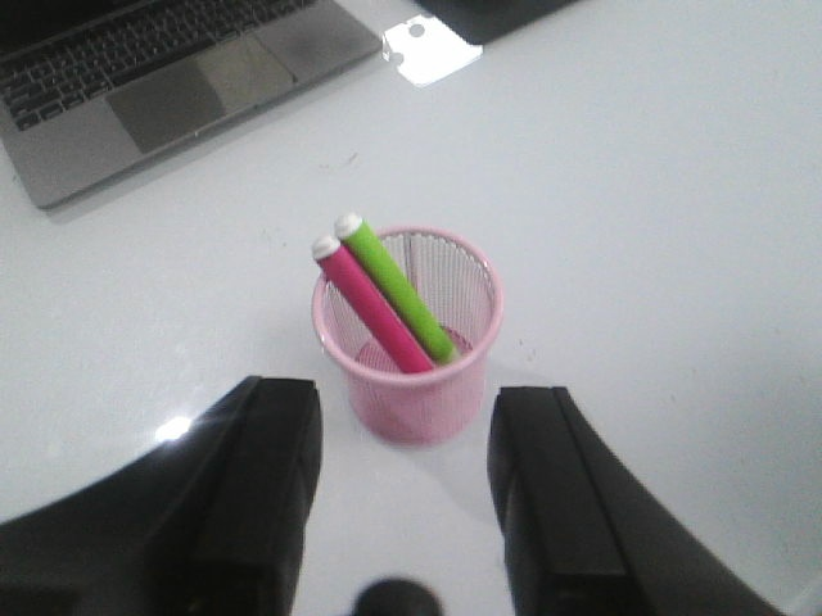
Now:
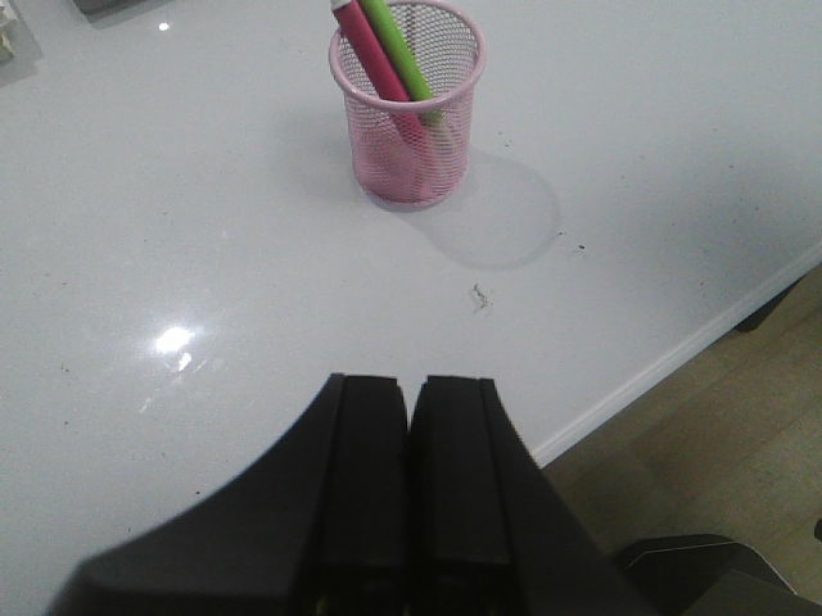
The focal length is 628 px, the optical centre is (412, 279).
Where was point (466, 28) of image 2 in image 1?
[478, 264]
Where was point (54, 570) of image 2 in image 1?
out of view
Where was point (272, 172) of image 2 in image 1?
hidden
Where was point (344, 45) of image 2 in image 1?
[332, 290]
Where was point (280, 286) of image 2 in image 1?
hidden
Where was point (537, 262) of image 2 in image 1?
hidden
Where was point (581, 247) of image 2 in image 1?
hidden
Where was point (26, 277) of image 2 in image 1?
out of view
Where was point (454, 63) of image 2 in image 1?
[464, 292]
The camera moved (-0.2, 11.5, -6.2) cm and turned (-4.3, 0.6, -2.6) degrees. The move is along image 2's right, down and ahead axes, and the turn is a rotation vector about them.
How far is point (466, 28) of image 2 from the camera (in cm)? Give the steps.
Match in image 1: (478, 264)
Lens distortion: small
With the camera's turn undone = (478, 264) rotated by (4.3, -0.6, 2.6) degrees = (473, 220)
Parallax in y = 220 - 28 = 192 px
Pixels from centre = 220 - 279 = -59 px
Depth = (focal length * move down - pixels from centre * move ahead) / parallax = (628 * 11.5 - (-59) * (-6.2)) / 192 = (7222 - 365.8) / 192 = 6856.2 / 192 = 35.7 cm
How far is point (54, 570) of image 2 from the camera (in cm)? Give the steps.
Match in image 1: out of view, so can't triangulate
Estimated depth ~ 32.0 cm
